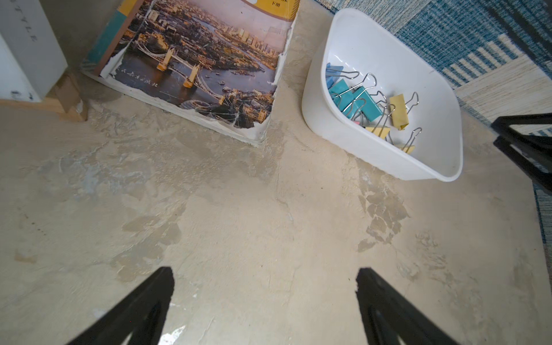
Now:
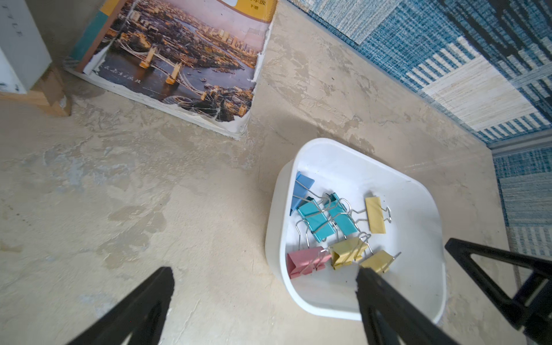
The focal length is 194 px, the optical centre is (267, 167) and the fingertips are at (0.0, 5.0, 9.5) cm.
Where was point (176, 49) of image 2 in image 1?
[194, 50]
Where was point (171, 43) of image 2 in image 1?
[189, 44]
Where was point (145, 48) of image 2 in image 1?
[163, 50]
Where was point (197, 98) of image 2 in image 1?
[215, 102]
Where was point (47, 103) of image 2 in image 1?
[62, 110]
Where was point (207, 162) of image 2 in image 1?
[223, 170]
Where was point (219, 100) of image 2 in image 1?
[238, 104]
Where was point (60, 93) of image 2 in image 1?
[77, 97]
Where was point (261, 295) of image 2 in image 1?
[278, 314]
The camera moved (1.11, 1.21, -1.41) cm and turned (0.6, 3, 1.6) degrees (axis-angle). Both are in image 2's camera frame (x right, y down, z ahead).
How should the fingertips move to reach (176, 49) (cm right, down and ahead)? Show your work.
In image 1: (194, 50)
Lens distortion: small
Corrected for the turn = (194, 50) rotated by (-0.6, -3, -1.6) degrees = (179, 52)
Shift in x = 179 - 176 = 3 px, too small to triangulate
Depth by eye ≈ 21.9 cm
Right of the camera ≈ -10.3 cm
Down from the camera ≈ -12.6 cm
From the fingertips = (right, down, depth) - fingertips = (-10.3, -12.6, 21.9) - (0.0, 5.0, 9.5) = (-10.3, -17.6, 12.4) cm
Between the fingers? no
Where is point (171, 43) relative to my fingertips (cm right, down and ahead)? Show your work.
In image 1: (189, 44)
Lens distortion: small
Corrected for the turn = (189, 44) rotated by (-0.6, -3, -1.6) degrees = (174, 46)
Shift in x = 174 - 171 = 3 px, too small to triangulate
Depth by eye ≈ 21.8 cm
Right of the camera ≈ -10.8 cm
Down from the camera ≈ -13.1 cm
From the fingertips = (right, down, depth) - fingertips = (-10.8, -13.1, 21.8) - (0.0, 5.0, 9.5) = (-10.8, -18.1, 12.3) cm
Between the fingers? no
